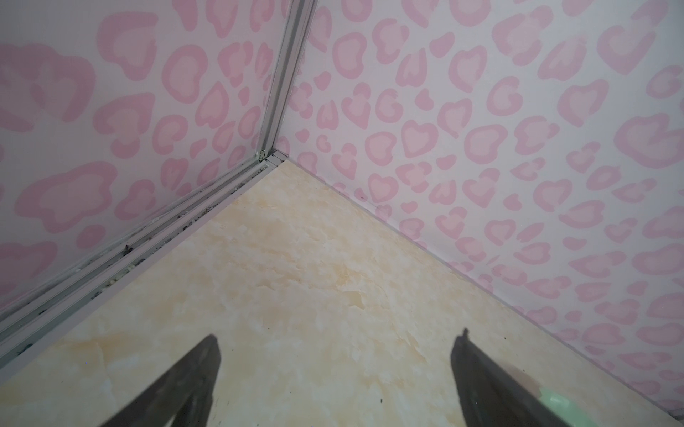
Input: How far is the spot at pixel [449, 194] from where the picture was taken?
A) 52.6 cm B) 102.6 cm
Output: A
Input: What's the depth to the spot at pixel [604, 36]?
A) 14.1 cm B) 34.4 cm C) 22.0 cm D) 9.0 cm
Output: B
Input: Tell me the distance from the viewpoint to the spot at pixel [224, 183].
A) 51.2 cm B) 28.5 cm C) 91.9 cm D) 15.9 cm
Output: A
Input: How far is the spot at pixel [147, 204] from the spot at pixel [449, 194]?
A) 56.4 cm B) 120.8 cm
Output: A
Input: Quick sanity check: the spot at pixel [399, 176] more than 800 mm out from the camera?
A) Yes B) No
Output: B
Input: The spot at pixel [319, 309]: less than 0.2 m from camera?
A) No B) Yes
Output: A
